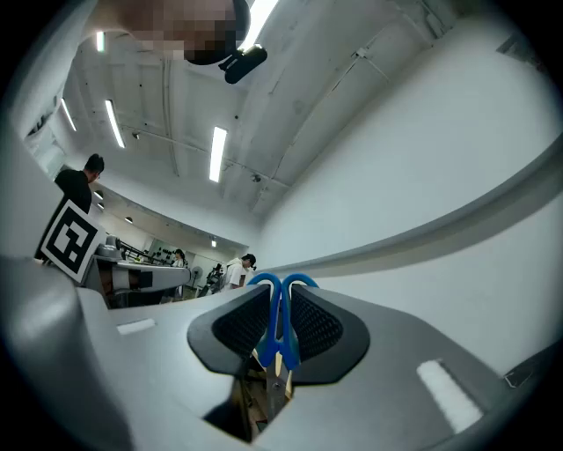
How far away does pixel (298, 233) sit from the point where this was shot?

roughly 1.60 m

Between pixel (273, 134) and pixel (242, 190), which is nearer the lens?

pixel (273, 134)

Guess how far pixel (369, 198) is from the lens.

roughly 0.83 m

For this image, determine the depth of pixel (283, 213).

roughly 2.34 m

